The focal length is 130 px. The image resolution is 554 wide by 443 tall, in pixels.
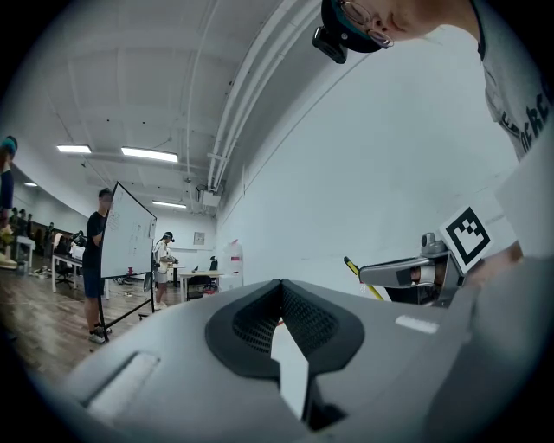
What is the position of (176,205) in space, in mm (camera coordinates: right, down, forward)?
(-3452, -497, 3770)

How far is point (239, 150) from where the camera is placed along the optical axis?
9.076ft

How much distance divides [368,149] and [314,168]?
34.6 cm

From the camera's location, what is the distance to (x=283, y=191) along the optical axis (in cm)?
106.6

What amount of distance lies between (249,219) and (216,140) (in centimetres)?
129.9

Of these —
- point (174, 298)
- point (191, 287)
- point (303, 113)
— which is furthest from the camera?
point (174, 298)

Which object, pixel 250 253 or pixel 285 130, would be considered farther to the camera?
pixel 250 253

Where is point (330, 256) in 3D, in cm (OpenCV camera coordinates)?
(26.1, 18.2, 61.1)

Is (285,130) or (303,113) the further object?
(285,130)

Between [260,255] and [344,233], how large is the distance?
3.044ft

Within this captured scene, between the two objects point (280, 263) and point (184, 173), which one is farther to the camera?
point (184, 173)

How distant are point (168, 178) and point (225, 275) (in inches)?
144.92

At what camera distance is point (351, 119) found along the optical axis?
0.543 m

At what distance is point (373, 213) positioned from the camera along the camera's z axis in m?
0.452

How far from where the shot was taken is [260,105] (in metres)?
1.822

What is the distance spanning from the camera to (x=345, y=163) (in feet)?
1.910

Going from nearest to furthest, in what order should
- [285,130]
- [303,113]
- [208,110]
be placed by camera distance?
[303,113] → [285,130] → [208,110]

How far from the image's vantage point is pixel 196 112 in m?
1.781

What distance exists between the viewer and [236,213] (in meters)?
2.357

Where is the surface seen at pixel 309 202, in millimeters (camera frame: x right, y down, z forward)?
(196, -106, 788)

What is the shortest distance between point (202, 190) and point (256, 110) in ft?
8.021

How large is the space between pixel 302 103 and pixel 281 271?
1551 millimetres

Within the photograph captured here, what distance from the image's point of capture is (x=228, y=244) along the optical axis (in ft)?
5.876
